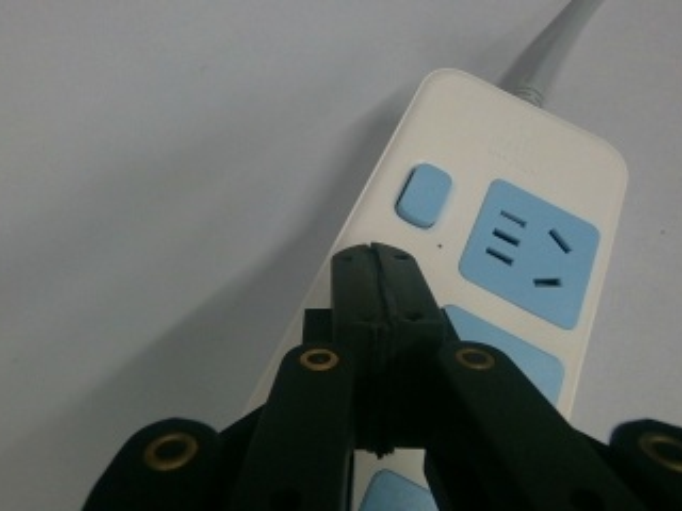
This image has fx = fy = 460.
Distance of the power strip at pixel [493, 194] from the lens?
I'd estimate 13.0 cm.
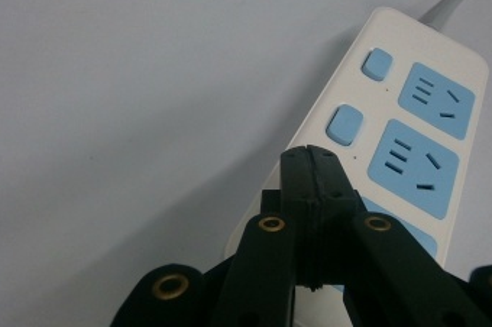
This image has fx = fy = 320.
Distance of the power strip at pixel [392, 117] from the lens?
I'd estimate 13.7 cm.
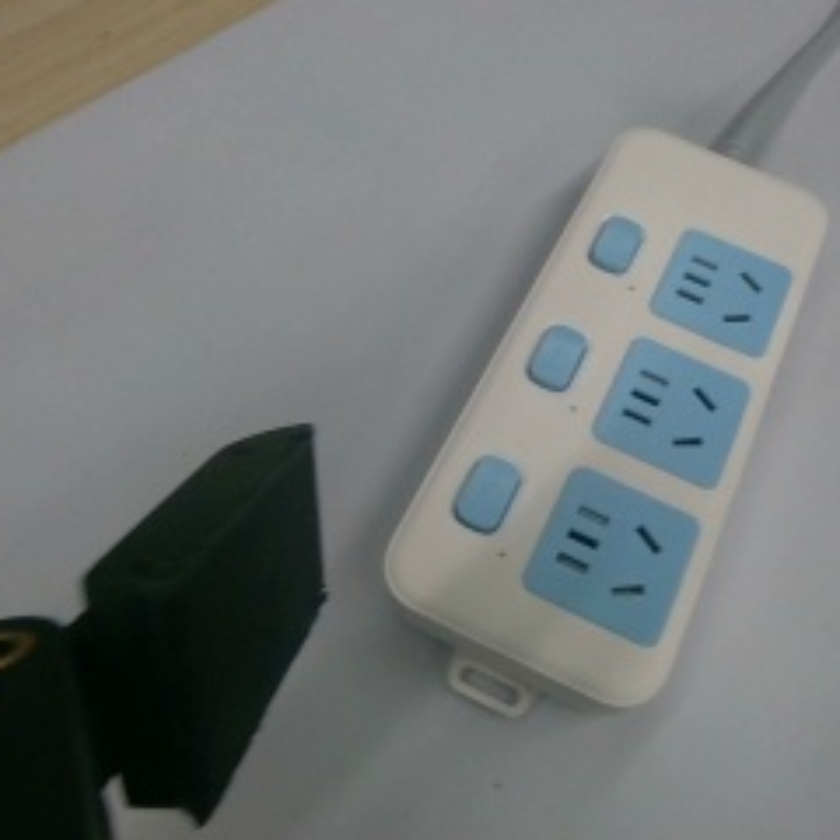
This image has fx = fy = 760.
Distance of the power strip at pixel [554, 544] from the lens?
I'd estimate 18.0 cm.
